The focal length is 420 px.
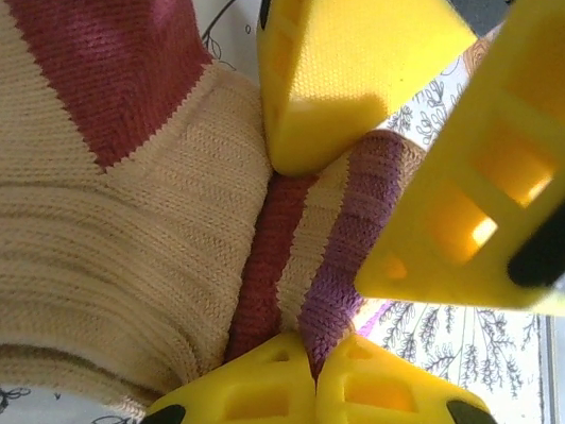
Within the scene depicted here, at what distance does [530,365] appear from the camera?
0.197m

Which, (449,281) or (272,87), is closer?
(449,281)

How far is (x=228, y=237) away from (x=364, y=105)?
0.154 feet

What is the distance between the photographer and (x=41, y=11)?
7.8cm

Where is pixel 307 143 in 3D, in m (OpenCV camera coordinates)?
(0.006, -0.017, 0.105)

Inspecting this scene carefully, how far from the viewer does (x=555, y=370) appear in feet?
0.697

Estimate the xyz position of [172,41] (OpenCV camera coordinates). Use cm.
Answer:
(-2.5, -3.9, 9.5)

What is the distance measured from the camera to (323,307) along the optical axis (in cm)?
8.3

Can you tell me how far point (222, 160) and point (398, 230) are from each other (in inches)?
1.81

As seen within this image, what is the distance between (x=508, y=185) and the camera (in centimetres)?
5.0

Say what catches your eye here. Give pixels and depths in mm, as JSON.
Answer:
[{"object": "tan sock", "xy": [103, 238], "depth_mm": 83}]

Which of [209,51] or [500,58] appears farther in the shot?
[209,51]

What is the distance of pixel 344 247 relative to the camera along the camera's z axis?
88mm

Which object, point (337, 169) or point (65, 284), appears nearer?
point (65, 284)

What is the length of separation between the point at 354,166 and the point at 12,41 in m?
0.074

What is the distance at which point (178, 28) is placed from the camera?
3.79 inches

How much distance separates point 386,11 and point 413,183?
46mm

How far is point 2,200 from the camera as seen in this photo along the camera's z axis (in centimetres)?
7.7
